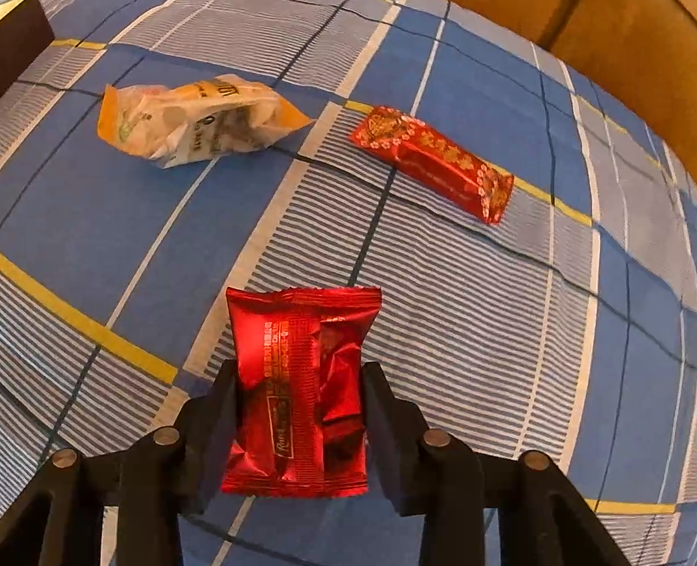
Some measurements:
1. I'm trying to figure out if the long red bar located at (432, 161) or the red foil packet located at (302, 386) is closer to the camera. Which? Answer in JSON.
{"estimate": "red foil packet"}
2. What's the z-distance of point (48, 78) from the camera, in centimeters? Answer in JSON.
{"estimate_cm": 14.3}
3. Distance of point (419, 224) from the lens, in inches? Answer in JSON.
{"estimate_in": 6.0}
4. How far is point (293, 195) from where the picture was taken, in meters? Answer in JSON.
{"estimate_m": 0.147}
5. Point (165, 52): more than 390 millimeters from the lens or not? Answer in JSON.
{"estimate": false}
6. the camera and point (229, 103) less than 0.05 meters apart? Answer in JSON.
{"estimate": false}
